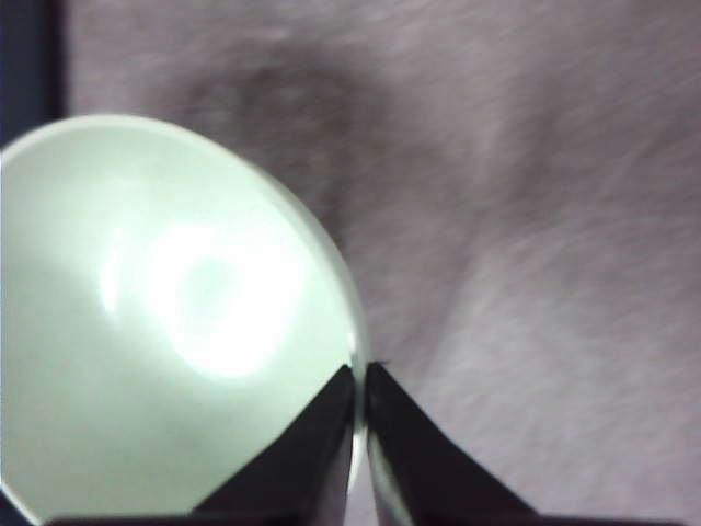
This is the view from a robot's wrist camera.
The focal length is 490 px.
1. Estimate depth: pixel x=20, y=494.
(a) 13.4 centimetres
(b) 6.7 centimetres
(a) 13.4 centimetres
2. Please compute the straight-line distance between pixel x=565, y=79 and pixel x=631, y=266.
(a) 3.7 centimetres
(b) 5.9 centimetres
(b) 5.9 centimetres
3. depth of pixel x=497, y=283
(a) 8.3 centimetres
(b) 16.0 centimetres
(c) 4.3 centimetres
(d) 30.7 centimetres
(b) 16.0 centimetres
4. What's the depth of pixel x=561, y=130 in this frame?
(a) 8.3 centimetres
(b) 14.8 centimetres
(b) 14.8 centimetres
5. How far does the camera sit from pixel x=565, y=79?
(a) 14.5 centimetres
(b) 30.8 centimetres
(a) 14.5 centimetres
